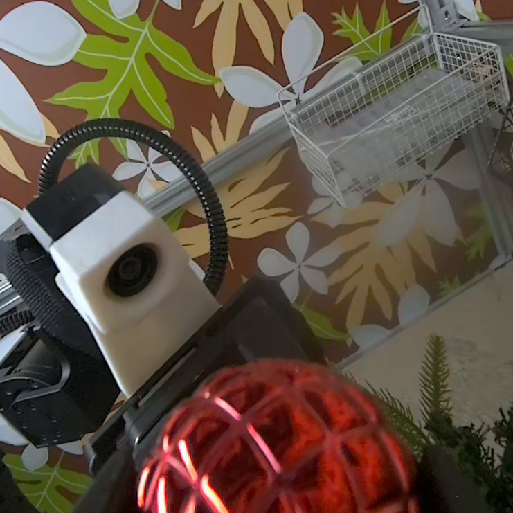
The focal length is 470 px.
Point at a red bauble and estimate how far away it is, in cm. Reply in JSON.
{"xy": [277, 502], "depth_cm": 6.7}
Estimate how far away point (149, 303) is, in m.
0.164
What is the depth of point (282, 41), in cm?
68.9
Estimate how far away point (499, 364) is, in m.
0.681
